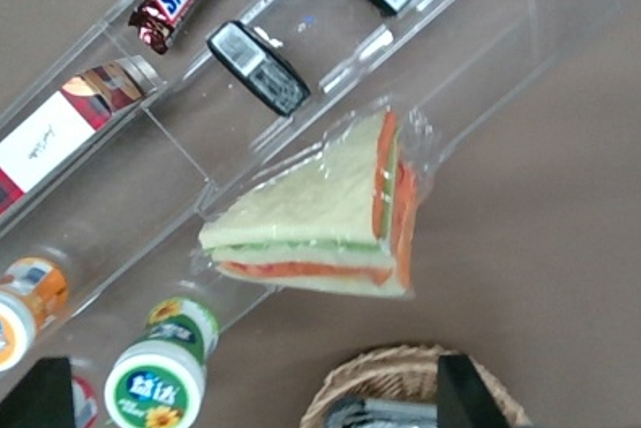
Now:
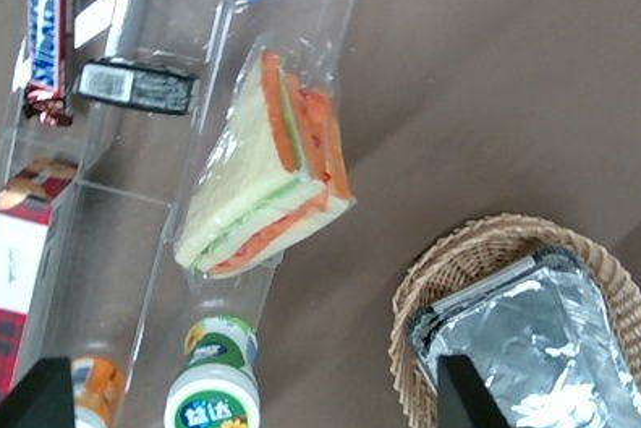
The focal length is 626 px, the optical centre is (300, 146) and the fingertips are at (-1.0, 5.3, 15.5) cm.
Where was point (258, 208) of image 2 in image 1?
[319, 246]
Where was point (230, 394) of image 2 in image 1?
[184, 386]
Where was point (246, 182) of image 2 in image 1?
[326, 219]
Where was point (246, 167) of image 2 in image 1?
[332, 206]
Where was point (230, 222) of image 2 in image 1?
[283, 241]
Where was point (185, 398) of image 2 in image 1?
[143, 365]
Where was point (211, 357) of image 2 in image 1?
[181, 340]
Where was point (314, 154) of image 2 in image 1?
[395, 231]
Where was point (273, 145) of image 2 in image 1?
[370, 205]
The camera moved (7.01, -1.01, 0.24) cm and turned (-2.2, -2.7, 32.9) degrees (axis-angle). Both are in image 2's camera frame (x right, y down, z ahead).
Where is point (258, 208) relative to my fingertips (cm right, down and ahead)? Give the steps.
Match in image 1: (319, 246)
Lens distortion: small
Without the rotation = (319, 246) rotated by (2.2, 2.7, -32.9) degrees = (391, 189)
Parallax in x = 391 - 258 = 133 px
Pixels from centre = 391 - 300 = 91 px
Depth = (focal length · move right - pixels from centre · move ahead) / parallax = (626 · 7.01 - 91 · 0.24) / 133 = (4388.26 - 21.84) / 133 = 4366.42 / 133 = 32.8 cm
Right of the camera = (x - centre x) · depth / focal length = (258 - 300) · 32.8 / 626 = -2.2 cm
Down from the camera = (y - centre y) · depth / focal length = (208 - 146) · 32.8 / 626 = 3.2 cm
Offset = (right, down, depth) - fingertips = (-2.2, 3.2, 32.8) - (-1.0, 5.3, 15.5) = (-1.2, -2.1, 17.3) cm
If I closed now, would that point be between the fingertips? no
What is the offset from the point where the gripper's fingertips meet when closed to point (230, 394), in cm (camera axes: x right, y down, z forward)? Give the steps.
Match in image 1: (184, 386)
Lens distortion: small
Without the rotation = (184, 386) rotated by (2.2, 2.7, -32.9) degrees = (353, 375)
Parallax in x = 353 - 230 = 123 px
Pixels from centre = 353 - 300 = 53 px
Depth = (focal length · move right - pixels from centre · move ahead) / parallax = (626 · 7.01 - 53 · 0.24) / 123 = (4388.26 - 12.72) / 123 = 4375.54 / 123 = 35.6 cm
Right of the camera = (x - centre x) · depth / focal length = (230 - 300) · 35.6 / 626 = -4.0 cm
Down from the camera = (y - centre y) · depth / focal length = (394 - 146) · 35.6 / 626 = 14.1 cm
Offset = (right, down, depth) - fingertips = (-4.0, 14.1, 35.6) - (-1.0, 5.3, 15.5) = (-3.0, 8.8, 20.1) cm
If I closed now, would that point be between the fingertips? no
